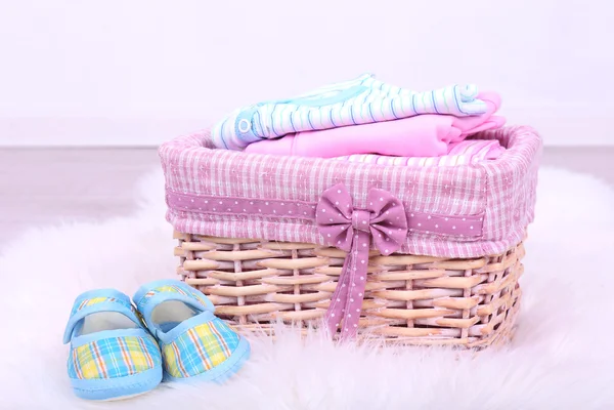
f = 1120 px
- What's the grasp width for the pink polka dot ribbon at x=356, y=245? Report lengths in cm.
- 5.6 cm
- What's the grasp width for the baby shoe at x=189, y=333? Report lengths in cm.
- 5.0 cm
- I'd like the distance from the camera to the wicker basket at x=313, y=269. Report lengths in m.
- 0.812 m
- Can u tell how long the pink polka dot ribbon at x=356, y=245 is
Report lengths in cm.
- 10.6 cm
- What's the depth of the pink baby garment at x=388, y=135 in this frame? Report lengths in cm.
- 82.6 cm
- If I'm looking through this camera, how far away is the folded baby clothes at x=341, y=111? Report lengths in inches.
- 33.3 in
